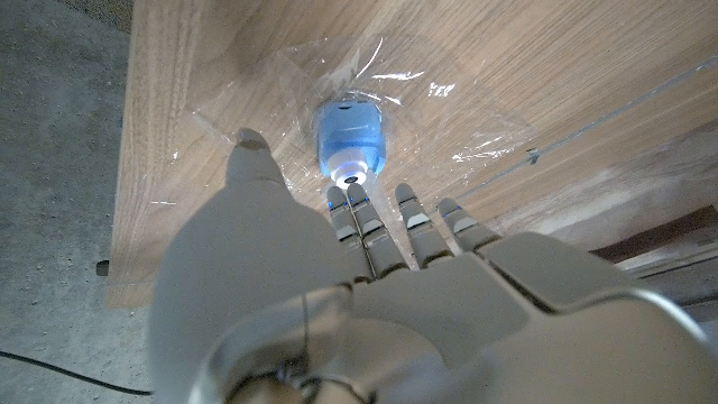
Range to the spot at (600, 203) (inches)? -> I'd estimate 20.2 inches.
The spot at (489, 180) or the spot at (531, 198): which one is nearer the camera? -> The spot at (489, 180) sits closer.
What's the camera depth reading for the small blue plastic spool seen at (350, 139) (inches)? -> Close to 7.9 inches.
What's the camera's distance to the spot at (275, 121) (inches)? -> The camera is 8.2 inches from the spot at (275, 121).
